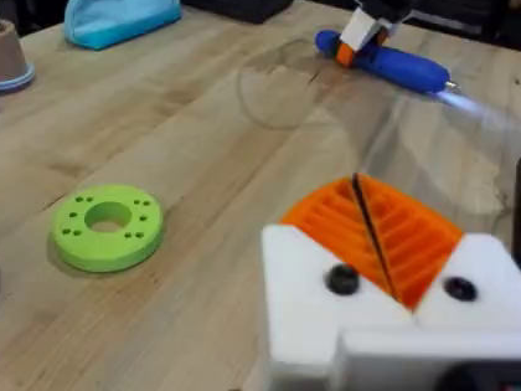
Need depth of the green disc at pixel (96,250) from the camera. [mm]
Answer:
344 millimetres
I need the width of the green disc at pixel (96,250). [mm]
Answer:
85 millimetres
